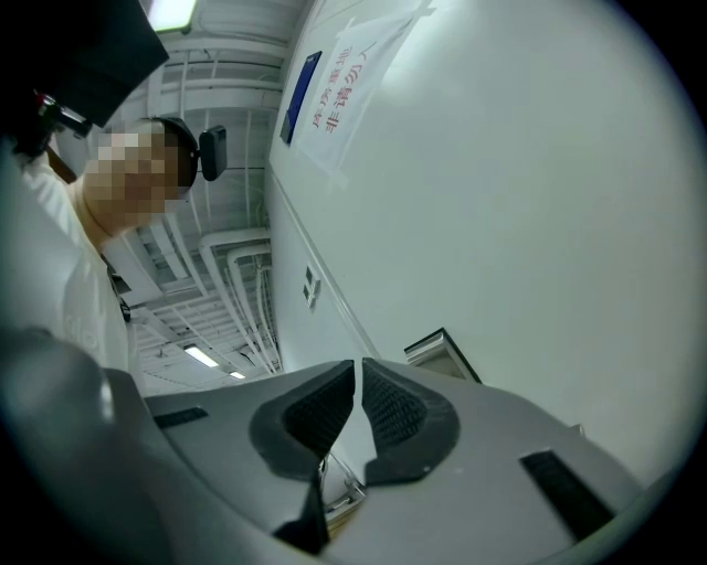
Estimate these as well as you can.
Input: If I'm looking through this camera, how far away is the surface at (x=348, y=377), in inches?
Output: 4 in
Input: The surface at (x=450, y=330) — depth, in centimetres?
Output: 15 cm
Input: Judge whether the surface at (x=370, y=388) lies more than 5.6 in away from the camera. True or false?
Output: false
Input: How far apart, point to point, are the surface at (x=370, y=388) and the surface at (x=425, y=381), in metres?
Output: 0.04 m
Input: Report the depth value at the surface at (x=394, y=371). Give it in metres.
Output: 0.08 m
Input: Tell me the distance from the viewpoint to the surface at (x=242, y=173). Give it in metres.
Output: 0.93 m
